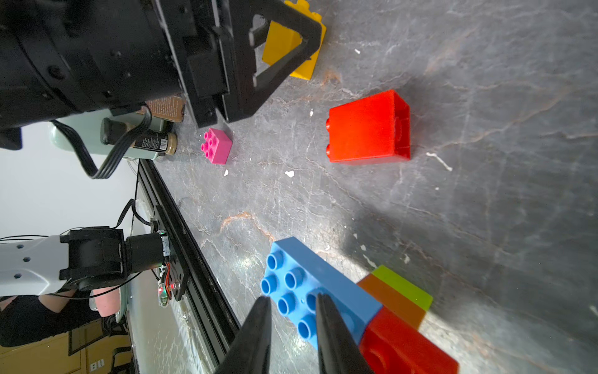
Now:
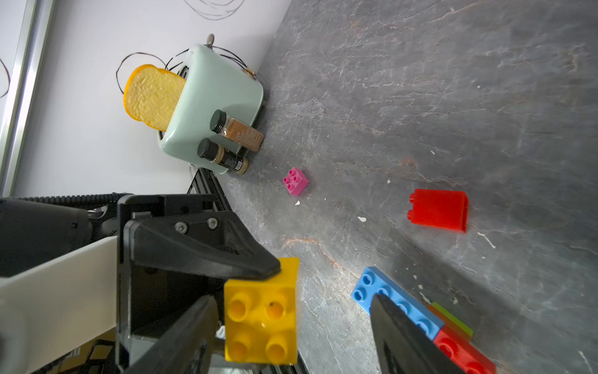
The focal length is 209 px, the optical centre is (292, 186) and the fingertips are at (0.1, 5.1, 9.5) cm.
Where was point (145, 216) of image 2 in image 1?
out of view
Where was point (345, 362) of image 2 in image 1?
[296, 353]
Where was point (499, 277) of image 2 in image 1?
[461, 213]
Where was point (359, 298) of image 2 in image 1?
[267, 289]
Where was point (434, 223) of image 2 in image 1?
[358, 154]
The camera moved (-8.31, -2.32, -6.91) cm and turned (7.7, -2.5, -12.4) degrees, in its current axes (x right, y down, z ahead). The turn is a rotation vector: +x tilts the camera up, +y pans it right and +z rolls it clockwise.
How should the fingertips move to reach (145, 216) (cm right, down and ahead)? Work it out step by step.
Same point in image 1: out of view, so can't triangulate
Estimated depth: about 13.3 cm
Right of the camera = (x - centre x) * depth / focal length = (145 - 292) * 13.3 / 209 = -9.4 cm
Down from the camera = (y - centre y) * depth / focal length = (216 - 186) * 13.3 / 209 = 1.9 cm
Offset = (right, down, depth) - fingertips = (-9.4, 1.9, 13.3) - (0.1, 5.1, 9.5) = (-9.5, -3.2, 3.8) cm
Between the fingers? no
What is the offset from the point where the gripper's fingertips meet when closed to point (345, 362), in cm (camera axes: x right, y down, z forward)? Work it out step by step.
Same point in image 1: (296, 353)
Lens distortion: small
Without the rotation = (296, 353) rotated by (-7.7, 2.5, 12.4) degrees = (262, 402)
Shift in x = 262 - 345 = -83 px
Pixels from centre = 262 - 292 = -30 px
Depth = (focal length * move right - pixels from centre * move ahead) / shift = (209 * (-8.31) - (-30) * (-6.91)) / (-83) = (-1736.79 - 207.3) / (-83) = -1944.09 / (-83) = 23.4 cm
Right of the camera: about 6.0 cm
Down from the camera: about 18.4 cm
Offset = (right, down, depth) - fingertips = (6.0, 18.4, 23.4) - (0.1, 5.1, 9.5) = (5.9, 13.3, 13.9) cm
Between the fingers? no
